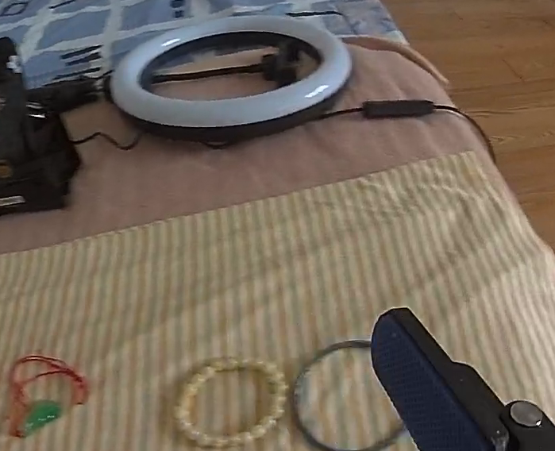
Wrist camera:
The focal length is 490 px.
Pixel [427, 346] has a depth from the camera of 4 in.
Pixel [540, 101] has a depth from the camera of 40 in.
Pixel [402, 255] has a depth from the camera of 13 in.
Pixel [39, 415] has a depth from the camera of 10 in.
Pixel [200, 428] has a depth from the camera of 10 in.
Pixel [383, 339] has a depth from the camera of 4 in.
